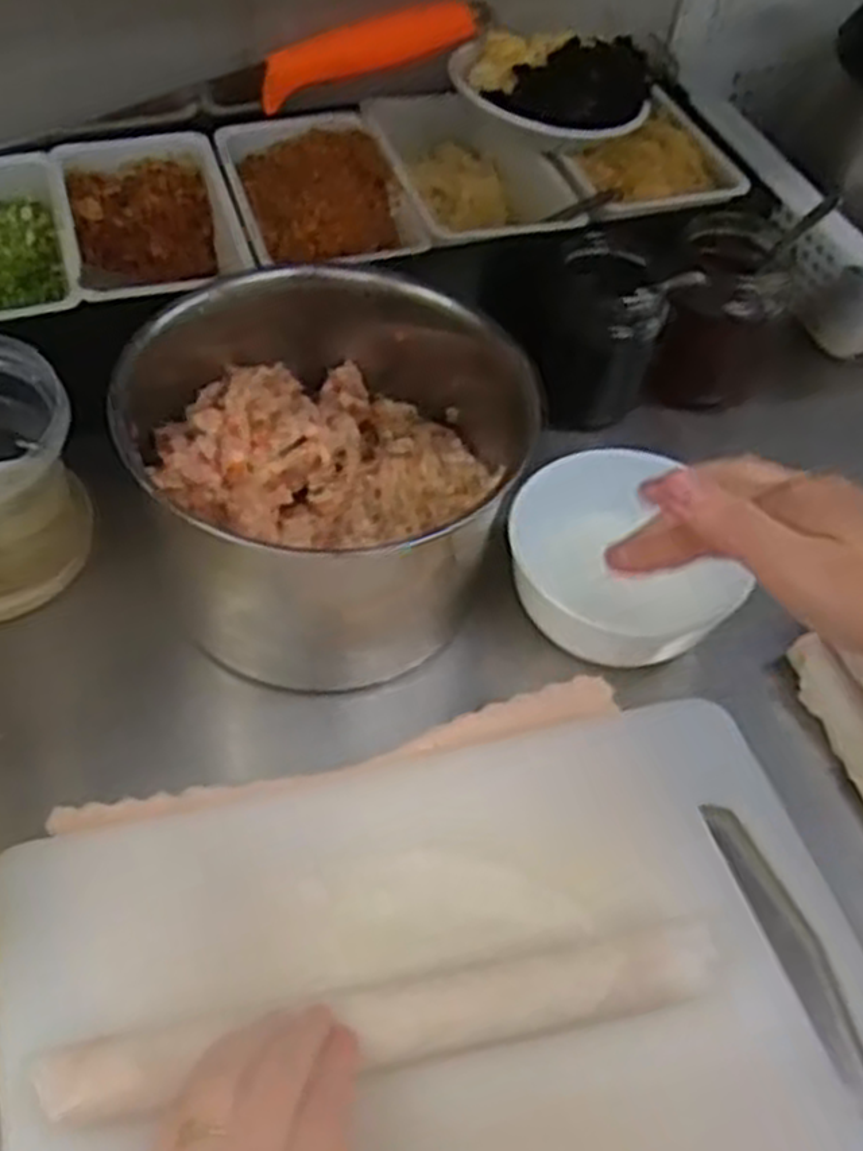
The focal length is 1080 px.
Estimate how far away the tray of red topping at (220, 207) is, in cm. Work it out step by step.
Edge pixels: (79, 285), (249, 245)
True size ≈ 9.6 cm
Size in pixels = √((249 − 79)² + (285 − 245)²) = 175 px
Distance = focal length × true size / size in pixels = 1080 × 9.6 / 175 = 59.2 cm
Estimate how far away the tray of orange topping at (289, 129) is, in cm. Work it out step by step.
Edge pixels: (216, 131), (430, 248)
True size ≈ 13.3 cm
Size in pixels = √((430 − 216)² + (248 − 131)²) = 244 px
Distance = focal length × true size / size in pixels = 1080 × 13.3 / 244 = 58.9 cm
